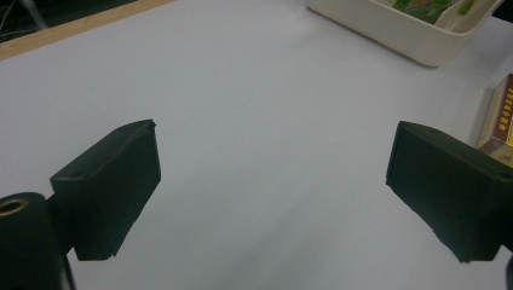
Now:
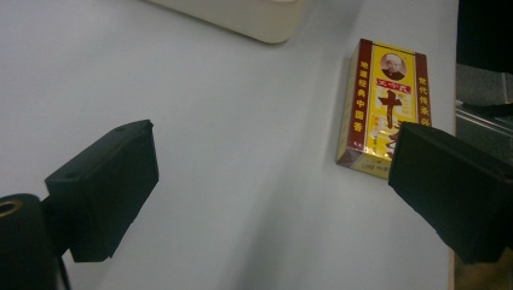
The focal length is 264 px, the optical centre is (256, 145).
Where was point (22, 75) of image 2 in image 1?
[261, 50]
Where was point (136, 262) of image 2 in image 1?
[333, 163]
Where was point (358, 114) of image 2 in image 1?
[503, 120]
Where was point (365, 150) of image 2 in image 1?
[507, 143]
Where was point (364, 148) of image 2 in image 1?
[507, 141]
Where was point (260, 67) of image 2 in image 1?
[416, 79]
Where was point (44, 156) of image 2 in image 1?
[277, 95]
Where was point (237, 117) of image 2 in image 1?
[398, 105]
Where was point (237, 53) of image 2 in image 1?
[399, 67]
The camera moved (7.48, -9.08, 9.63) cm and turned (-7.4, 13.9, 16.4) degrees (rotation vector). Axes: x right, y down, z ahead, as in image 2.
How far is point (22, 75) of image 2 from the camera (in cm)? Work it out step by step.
Match in image 1: (261, 50)
Lens distortion: small
With the camera's turn undone = (261, 50) rotated by (7.4, -13.9, -16.4) degrees = (160, 17)
Disparity in x = 160 - 22 = 138 px
Pixels from centre = 160 - 256 = -96 px
Depth = (focal length * move right - pixels from centre * move ahead) / disparity = (264 * 7.48 - (-96) * 9.63) / 138 = (1974.72 - (-924.48)) / 138 = 2899.2 / 138 = 21.0 cm
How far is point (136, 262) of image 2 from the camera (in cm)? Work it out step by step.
Match in image 1: (333, 163)
Lens distortion: small
With the camera's turn undone = (333, 163) rotated by (7.4, -13.9, -16.4) degrees = (265, 116)
Disparity in y = 116 - 262 = -146 px
Pixels from centre = 116 - 145 = -29 px
Depth = (focal length * move down - pixels from centre * move ahead) / disparity = (264 * (-9.08) - (-29) * 9.63) / (-146) = (-2397.12 - (-279.27)) / (-146) = -2117.85 / (-146) = 14.5 cm
